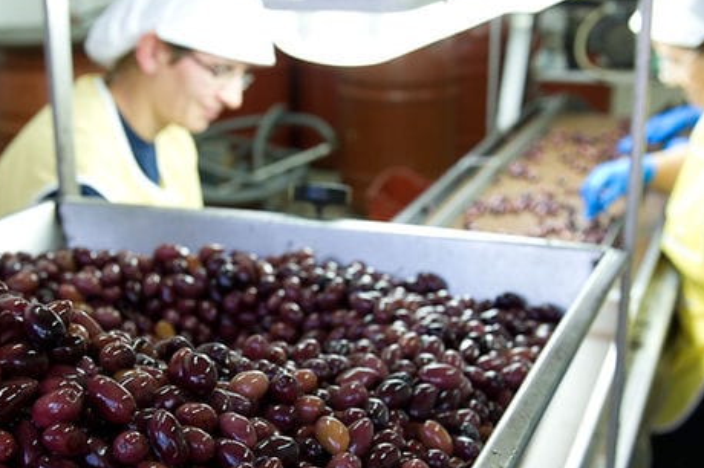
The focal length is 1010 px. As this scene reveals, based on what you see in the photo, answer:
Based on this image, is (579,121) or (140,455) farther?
(579,121)

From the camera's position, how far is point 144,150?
234 cm

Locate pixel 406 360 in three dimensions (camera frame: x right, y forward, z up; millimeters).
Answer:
(72, 1344, -168)

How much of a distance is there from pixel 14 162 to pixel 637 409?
1.42 metres

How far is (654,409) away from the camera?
256cm

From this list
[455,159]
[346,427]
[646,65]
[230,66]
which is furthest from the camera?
[455,159]

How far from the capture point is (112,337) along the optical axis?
1.10 m

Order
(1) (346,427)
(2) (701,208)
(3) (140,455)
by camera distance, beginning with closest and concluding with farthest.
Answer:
(3) (140,455) < (1) (346,427) < (2) (701,208)

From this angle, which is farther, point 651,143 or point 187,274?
point 651,143

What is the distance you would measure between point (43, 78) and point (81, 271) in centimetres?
284

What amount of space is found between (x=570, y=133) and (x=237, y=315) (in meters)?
2.55

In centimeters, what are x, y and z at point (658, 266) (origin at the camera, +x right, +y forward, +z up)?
(82, 278, -9)

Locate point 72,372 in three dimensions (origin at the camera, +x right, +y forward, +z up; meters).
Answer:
(-0.28, 0.98, -0.14)

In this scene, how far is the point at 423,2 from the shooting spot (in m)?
1.36

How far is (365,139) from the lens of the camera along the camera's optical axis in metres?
5.46

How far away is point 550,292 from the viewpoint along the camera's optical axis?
5.38 ft

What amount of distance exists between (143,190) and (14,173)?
0.94 ft

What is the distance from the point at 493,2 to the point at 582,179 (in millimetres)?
1670

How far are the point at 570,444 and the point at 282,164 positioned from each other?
2.21 m

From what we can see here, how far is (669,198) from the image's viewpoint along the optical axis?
280 centimetres

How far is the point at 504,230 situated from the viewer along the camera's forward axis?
2647 mm

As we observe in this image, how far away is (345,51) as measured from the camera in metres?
1.38

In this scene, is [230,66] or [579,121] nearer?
[230,66]
